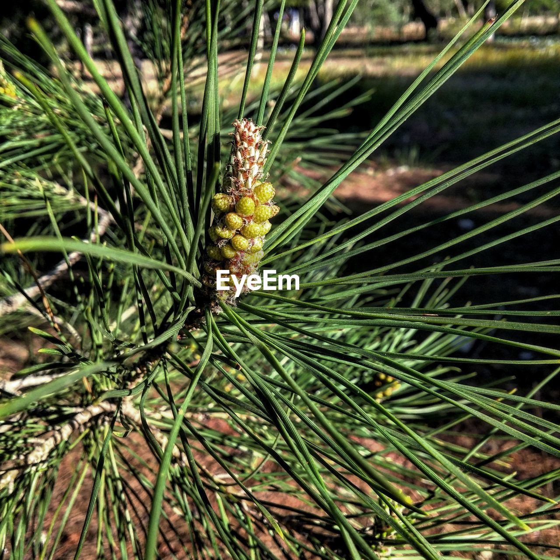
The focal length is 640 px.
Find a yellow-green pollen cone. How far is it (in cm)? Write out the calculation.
Position in the image: (239, 213)
Endpoints: (226, 302), (255, 125)
Span in the image = sqrt((255 - 226)^2 + (302 - 125)^2) = 179 px
Real span: about 6.0 cm
Distance from the camera = focal length * real span / span in the image = 640 * 6.0 / 179 = 21.5 cm
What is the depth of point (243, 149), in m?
0.214
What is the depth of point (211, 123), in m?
0.218
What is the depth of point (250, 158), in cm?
21.4
